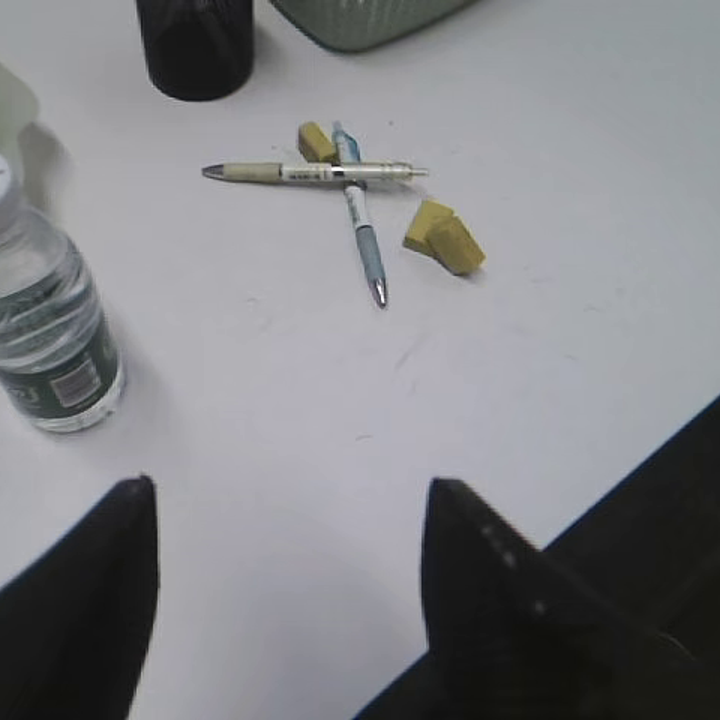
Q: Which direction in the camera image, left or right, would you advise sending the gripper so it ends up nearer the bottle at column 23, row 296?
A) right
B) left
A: B
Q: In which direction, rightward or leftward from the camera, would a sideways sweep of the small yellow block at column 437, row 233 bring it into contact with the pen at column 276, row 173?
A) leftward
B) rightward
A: A
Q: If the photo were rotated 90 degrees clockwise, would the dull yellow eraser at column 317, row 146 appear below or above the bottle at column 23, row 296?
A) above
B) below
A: B
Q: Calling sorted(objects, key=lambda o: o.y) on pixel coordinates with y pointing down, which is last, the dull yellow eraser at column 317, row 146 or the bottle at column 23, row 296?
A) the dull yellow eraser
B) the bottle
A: B
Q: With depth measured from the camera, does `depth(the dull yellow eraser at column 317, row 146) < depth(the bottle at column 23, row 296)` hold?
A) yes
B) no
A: B
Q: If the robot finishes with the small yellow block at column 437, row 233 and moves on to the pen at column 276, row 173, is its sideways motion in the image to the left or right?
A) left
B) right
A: A
